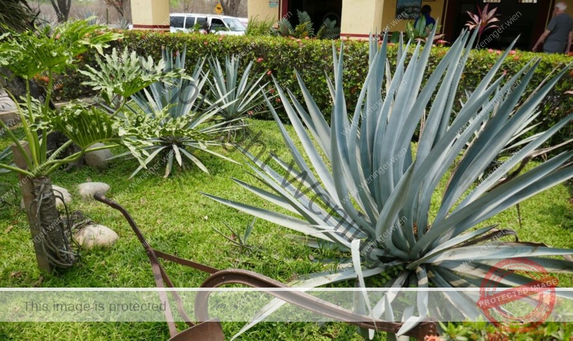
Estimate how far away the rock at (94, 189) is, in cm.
363.7
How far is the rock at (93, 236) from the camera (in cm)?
280.5
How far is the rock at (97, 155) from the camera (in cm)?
432.0
